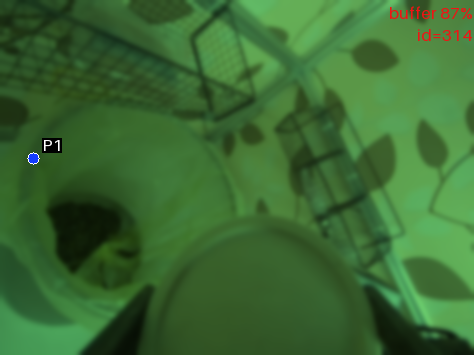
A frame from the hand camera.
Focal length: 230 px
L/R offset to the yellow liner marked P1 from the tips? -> Around 200 millimetres to the left.
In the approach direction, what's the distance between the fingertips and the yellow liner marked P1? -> 125 millimetres ahead.
